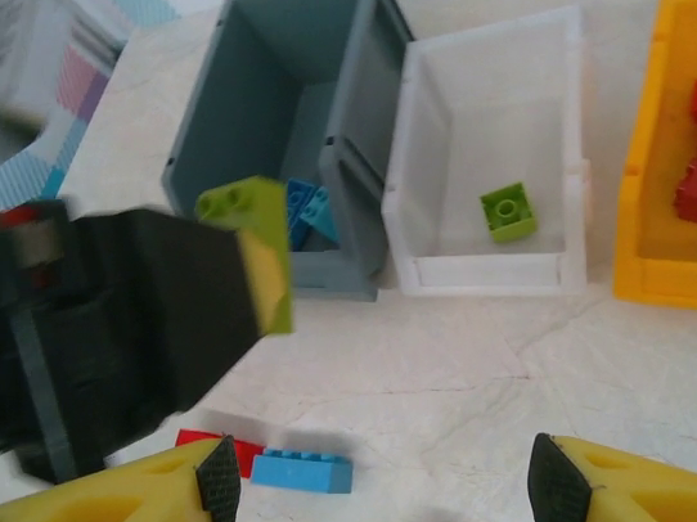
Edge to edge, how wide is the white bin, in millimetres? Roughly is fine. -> 118
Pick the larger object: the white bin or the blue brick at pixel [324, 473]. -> white bin
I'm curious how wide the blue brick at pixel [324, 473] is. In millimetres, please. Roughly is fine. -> 23
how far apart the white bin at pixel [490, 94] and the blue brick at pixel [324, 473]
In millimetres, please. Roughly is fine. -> 305
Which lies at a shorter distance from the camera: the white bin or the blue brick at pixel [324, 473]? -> blue brick
